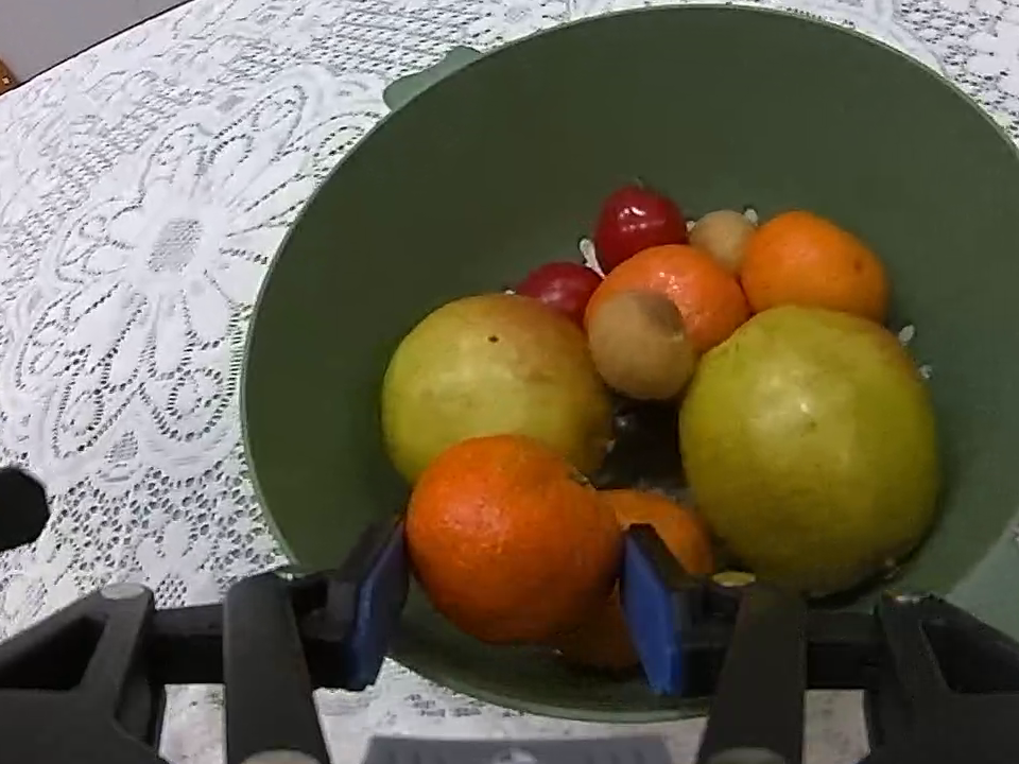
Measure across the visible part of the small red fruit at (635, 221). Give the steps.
Physical size ≈ 2.8 cm
Edge pixels: (593, 237), (676, 207)
Size in pixels = √((676 − 593)² + (237 − 207)²) = 88 px
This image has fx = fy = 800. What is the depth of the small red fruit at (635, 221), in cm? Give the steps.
Distance from the camera = focal length × physical size ÷ size in pixels = 800 × 2.8 ÷ 88 = 25.5 cm
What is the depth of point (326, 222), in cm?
22.4
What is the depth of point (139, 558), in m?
0.275
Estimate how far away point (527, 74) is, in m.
0.237
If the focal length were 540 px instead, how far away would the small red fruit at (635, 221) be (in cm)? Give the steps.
Distance from the camera = focal length × physical size ÷ size in pixels = 540 × 2.8 ÷ 88 = 17.2 cm
